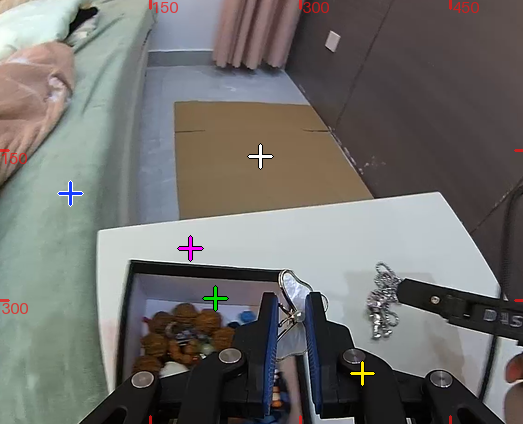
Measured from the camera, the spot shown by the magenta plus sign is 9.3 in away.
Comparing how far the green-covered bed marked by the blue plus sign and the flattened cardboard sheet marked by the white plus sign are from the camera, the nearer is the green-covered bed.
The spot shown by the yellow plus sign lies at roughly 2.6 in from the camera.
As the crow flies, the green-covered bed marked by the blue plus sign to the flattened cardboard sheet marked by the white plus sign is 32.2 in.
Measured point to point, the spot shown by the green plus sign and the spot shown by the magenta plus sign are 2.3 in apart.
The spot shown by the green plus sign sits 7.7 in from the camera.
